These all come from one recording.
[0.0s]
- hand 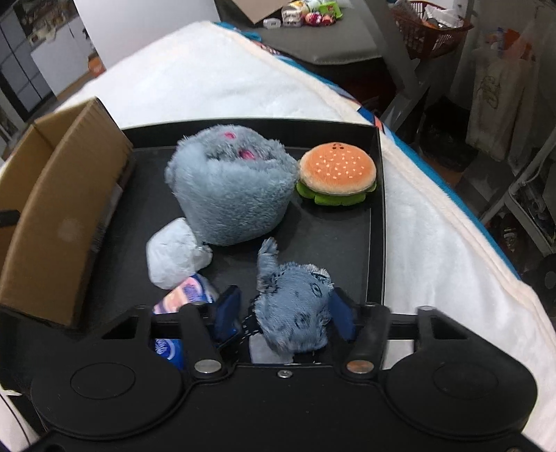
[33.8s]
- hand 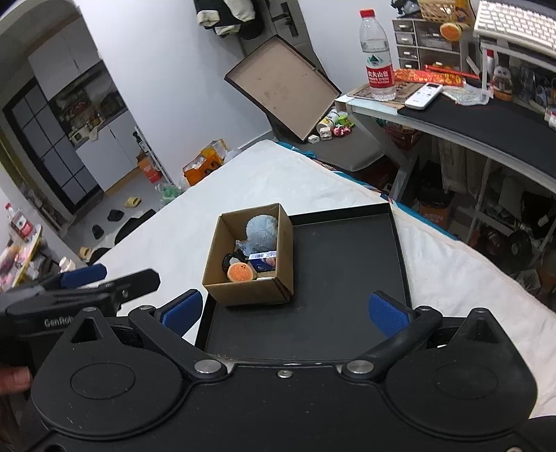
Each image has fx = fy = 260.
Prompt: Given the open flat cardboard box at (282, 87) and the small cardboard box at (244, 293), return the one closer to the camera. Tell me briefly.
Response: Pretty sure it's the small cardboard box.

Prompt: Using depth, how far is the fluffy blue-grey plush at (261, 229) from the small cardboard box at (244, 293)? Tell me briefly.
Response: Around 14.2 cm, point to point.

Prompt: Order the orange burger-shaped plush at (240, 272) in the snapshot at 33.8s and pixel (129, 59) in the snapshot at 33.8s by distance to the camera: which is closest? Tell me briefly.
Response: It's the orange burger-shaped plush at (240, 272) in the snapshot at 33.8s.

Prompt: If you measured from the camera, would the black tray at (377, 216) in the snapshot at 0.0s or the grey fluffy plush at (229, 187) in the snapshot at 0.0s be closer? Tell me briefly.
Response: The grey fluffy plush is nearer the lens.

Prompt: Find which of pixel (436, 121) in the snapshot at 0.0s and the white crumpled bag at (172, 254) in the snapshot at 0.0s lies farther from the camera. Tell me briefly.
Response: That's pixel (436, 121) in the snapshot at 0.0s.

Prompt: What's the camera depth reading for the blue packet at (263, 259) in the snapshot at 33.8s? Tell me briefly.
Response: Roughly 53.9 cm.

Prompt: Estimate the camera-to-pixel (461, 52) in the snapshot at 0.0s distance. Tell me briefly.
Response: Approximately 38.4 cm.

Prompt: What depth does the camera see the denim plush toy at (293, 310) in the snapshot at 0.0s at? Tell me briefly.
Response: Approximately 11.9 cm.

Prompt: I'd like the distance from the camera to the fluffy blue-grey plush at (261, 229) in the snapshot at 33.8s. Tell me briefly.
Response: 54.7 cm or so.

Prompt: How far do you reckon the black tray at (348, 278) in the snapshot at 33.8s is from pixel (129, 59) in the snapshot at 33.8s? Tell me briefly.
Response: 176.3 cm or so.

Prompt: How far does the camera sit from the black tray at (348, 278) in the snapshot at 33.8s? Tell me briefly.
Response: I'd estimate 50.7 cm.

